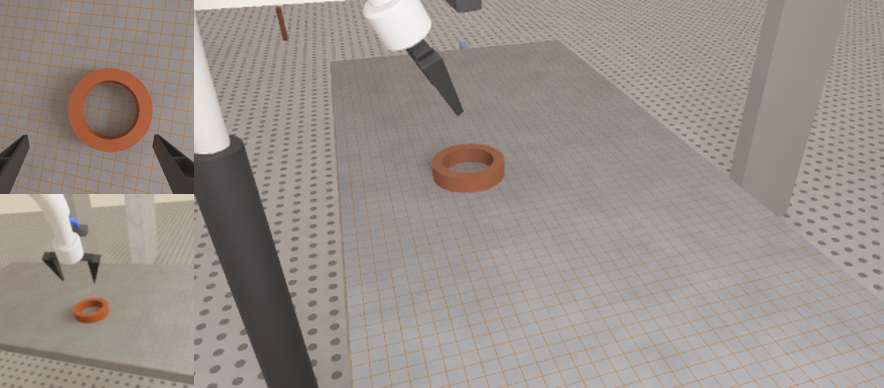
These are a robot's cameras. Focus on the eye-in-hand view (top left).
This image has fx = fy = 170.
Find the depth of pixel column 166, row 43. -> The depth is 10 inches.
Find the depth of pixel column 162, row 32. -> The depth is 10 inches.
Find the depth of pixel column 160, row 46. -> The depth is 10 inches.
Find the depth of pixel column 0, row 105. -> The depth is 10 inches.
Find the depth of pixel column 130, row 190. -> The depth is 9 inches.
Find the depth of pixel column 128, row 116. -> The depth is 10 inches.
